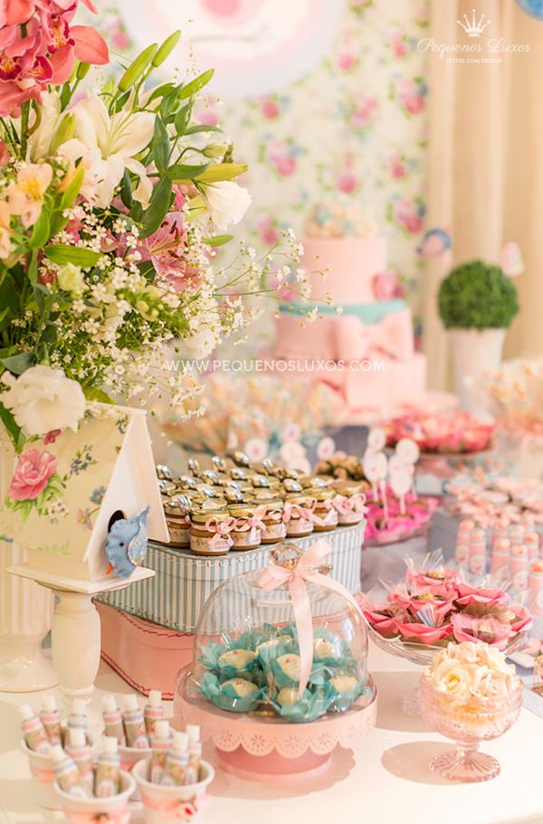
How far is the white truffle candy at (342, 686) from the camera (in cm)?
116.8
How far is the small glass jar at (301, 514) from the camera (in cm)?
148.7
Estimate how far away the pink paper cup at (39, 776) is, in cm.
102.1
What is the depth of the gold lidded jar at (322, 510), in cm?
152.0
